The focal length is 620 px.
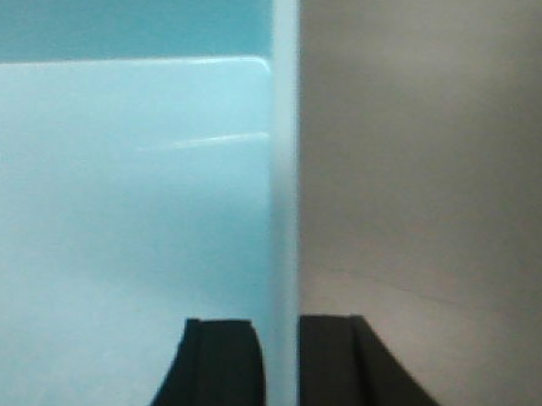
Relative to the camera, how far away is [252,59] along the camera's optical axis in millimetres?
235

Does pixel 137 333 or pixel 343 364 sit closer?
pixel 343 364

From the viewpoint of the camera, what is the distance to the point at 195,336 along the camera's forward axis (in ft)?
0.340

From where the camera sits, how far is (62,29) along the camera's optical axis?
0.219m

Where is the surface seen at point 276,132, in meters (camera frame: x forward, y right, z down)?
(0.145, 0.001, -0.017)

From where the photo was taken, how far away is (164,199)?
0.229m

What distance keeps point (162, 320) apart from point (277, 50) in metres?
0.112

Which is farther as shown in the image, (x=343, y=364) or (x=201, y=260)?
(x=201, y=260)

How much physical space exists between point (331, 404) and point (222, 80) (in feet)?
0.548

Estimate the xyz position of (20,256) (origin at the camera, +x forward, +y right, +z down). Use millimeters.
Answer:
(224, -90, 19)

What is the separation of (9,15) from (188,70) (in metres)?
0.064

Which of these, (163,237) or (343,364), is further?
(163,237)

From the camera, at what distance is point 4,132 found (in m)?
0.225

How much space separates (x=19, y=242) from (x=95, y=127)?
50 mm

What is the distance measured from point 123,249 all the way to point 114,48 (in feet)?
0.243

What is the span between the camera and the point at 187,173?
0.230 m

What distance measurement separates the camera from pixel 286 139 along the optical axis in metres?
0.141

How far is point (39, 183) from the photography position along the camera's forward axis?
0.224 meters

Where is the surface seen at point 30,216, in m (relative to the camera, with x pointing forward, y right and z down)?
(0.224, -0.086, 0.005)

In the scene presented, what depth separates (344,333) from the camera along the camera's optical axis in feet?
0.332

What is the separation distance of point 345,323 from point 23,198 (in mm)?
158
